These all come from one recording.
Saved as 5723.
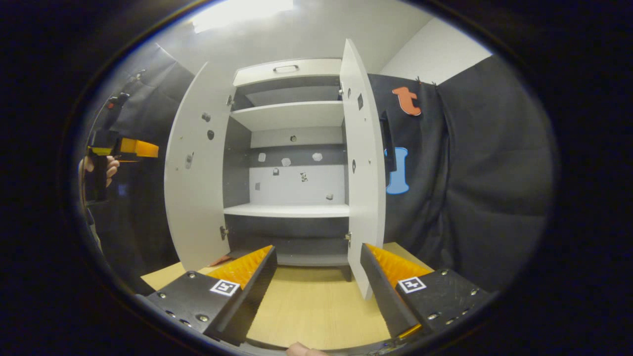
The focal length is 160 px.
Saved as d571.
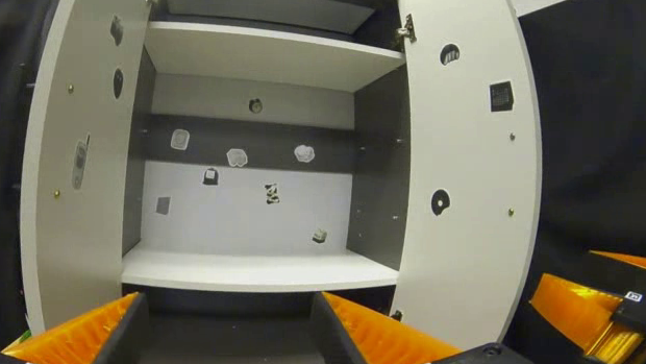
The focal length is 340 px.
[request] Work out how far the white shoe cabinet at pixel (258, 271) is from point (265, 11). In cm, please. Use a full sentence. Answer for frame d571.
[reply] The actual distance between the white shoe cabinet at pixel (258, 271) and point (265, 11) is close to 20.8 cm.
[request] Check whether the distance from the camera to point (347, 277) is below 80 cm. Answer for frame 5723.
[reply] yes
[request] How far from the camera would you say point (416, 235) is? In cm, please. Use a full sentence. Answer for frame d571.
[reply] Point (416, 235) sits 17.9 cm from the camera.
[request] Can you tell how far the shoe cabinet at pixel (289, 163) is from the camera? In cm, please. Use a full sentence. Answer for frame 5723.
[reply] Measured from the camera, the shoe cabinet at pixel (289, 163) is 76.2 cm away.
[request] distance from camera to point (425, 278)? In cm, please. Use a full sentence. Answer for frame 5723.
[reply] Judging by eye, point (425, 278) is 6.4 cm from the camera.
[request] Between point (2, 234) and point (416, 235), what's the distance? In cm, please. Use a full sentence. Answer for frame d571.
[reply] The direct distance between point (2, 234) and point (416, 235) works out to 32.9 cm.
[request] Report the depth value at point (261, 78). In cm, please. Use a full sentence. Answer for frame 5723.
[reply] Measured from the camera, point (261, 78) is 50.7 cm away.
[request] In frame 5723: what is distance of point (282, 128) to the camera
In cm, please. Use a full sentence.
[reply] The z-distance from the camera to point (282, 128) is 75.8 cm.
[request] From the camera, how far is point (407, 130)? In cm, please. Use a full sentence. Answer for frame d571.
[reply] The image puts point (407, 130) at a depth of 19.6 cm.
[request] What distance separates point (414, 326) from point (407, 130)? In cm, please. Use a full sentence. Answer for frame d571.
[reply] Point (414, 326) and point (407, 130) sit about 12.6 cm from each other.
